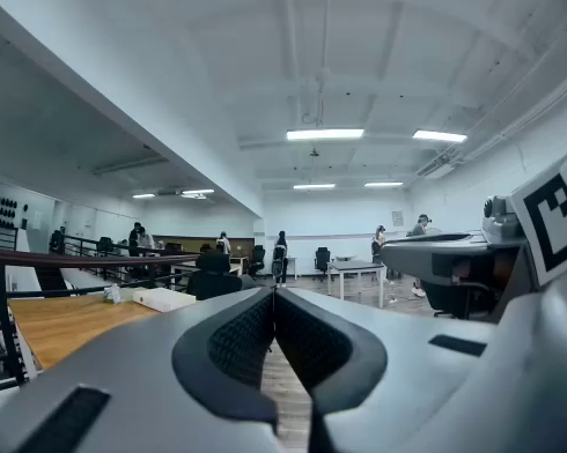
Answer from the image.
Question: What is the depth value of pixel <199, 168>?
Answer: about 211.9cm

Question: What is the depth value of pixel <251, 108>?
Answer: about 264.1cm

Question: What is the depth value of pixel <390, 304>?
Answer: about 274.8cm

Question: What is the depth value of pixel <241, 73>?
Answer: about 195.8cm

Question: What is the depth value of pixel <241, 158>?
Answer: about 363.8cm

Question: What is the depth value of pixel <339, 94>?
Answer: about 233.4cm

